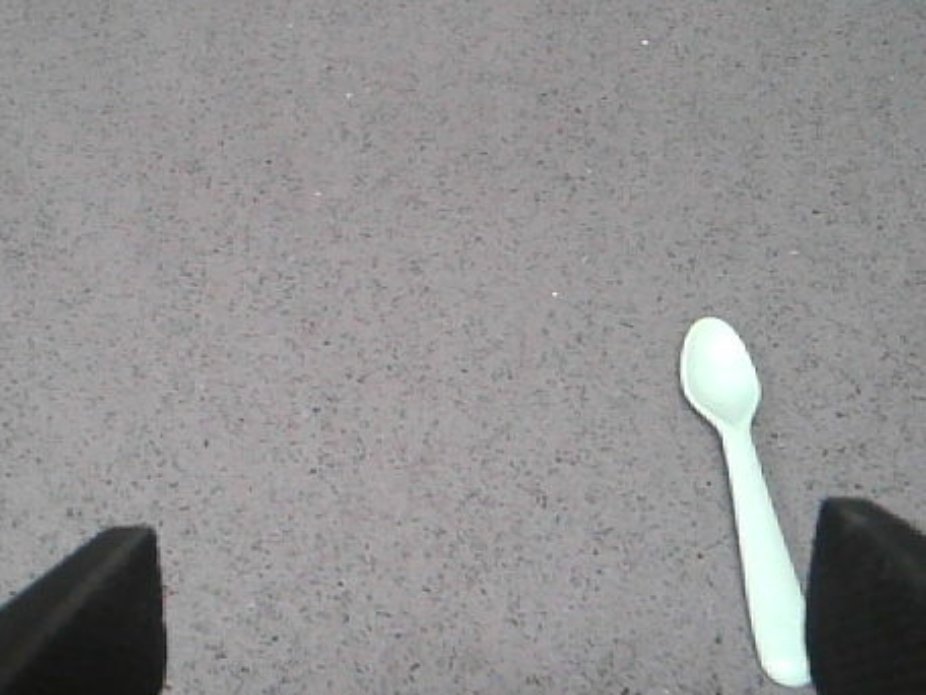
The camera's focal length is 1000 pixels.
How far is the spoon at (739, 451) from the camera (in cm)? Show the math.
Physical size ≈ 15.5 cm
Edge pixels: (702, 320), (805, 684)
Size in pixels = √((805 − 702)² + (684 − 320)²) = 378 px
Distance from the camera = focal length × physical size ÷ size in pixels = 1000 × 15.5 ÷ 378 = 41.0 cm
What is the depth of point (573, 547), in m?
0.40
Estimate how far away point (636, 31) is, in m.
0.59
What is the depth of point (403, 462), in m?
0.42
